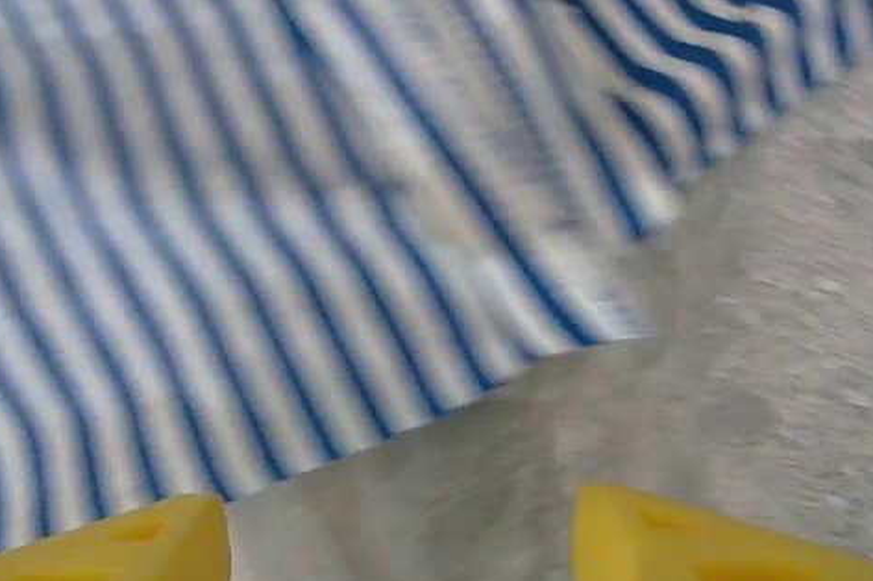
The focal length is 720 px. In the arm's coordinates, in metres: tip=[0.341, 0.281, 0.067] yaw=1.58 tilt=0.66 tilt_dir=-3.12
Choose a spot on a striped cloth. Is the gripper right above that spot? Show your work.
Striped cloth: pixel (76, 0)
Going straight down, the gripper lands at: (403, 486)
Offset right in the picture ~ -0.069 m
Offset up in the picture ~ 0.104 m
Picture right, in the arm's axes = (cos(yaw), sin(yaw)) = (cos(1.58), sin(1.58)) = (-0.009, 1.000)
Picture up, in the arm's axes = (-sin(yaw), cos(yaw)) = (-1.000, -0.009)
Move = offset right * picture right + offset up * picture up = -0.069 * (-0.009, 1.000) + 0.104 * (-1.000, -0.009) = (-0.103, -0.070) m
Goal = tip + move = (0.341, 0.281) + (-0.103, -0.070) = (0.238, 0.211) m
Length of the move = sqrt((-0.103)**2 + (-0.070)**2) = 0.125 m
Lined up (within 0.02 m)? 0.125 >= 0.02, so no
